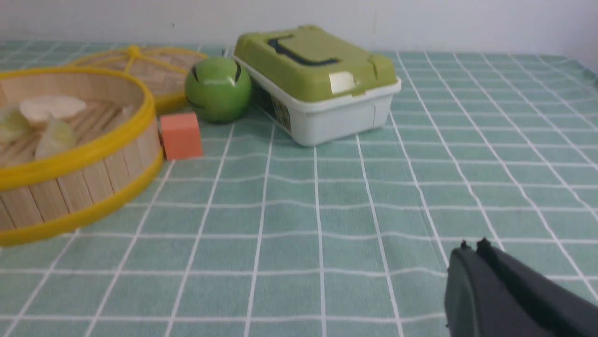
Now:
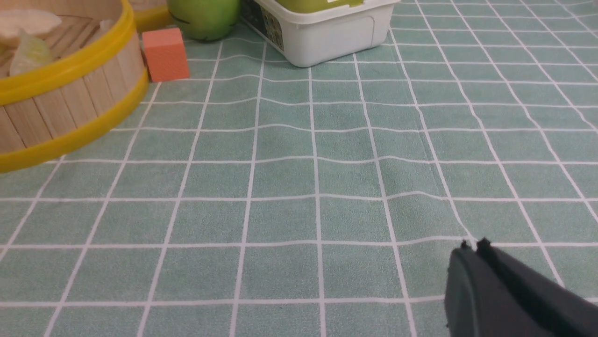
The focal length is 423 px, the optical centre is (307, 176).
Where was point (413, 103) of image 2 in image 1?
[413, 181]
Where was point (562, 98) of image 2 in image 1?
[556, 178]
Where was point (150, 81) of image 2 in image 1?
[165, 159]
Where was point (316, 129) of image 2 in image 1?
[320, 205]
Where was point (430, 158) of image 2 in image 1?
[431, 234]
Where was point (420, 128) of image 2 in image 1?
[421, 205]
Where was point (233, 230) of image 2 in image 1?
[238, 303]
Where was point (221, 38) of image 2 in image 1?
[233, 120]
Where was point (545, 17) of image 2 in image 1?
[537, 101]
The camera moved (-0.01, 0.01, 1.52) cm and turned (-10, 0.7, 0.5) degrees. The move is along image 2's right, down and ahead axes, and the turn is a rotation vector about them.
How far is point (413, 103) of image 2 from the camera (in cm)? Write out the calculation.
Same point in image 1: (413, 181)
Lens distortion: small
With the camera's turn undone = (413, 181) rotated by (10, -0.7, -0.5) degrees = (409, 106)
Parallax in x = 409 - 413 = -4 px, too small to triangulate
Depth: about 39.0 cm
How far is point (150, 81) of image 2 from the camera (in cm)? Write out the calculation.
Same point in image 1: (165, 159)
Lens distortion: small
With the camera's turn undone = (165, 159) rotated by (10, -0.7, -0.5) degrees = (155, 85)
Parallax in x = 155 - 150 = 5 px, too small to triangulate
Depth: about 40.2 cm
